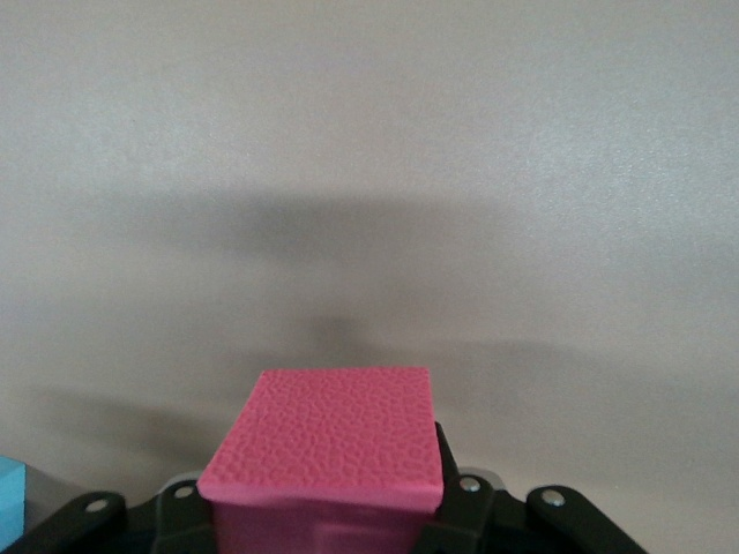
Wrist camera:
Comparing the pink matte cube @ (329, 444) with the spot at (676, 471), the nearer to the camera is the pink matte cube @ (329, 444).
The spot at (300, 508) lies at roughly 0.104 m from the camera.
The z-distance from the camera to the spot at (268, 427) is 0.124 m.
From the viewpoint of this photo, the spot at (543, 351) is 0.226 m away.
The z-distance from the camera to the spot at (523, 87) is 0.208 m.
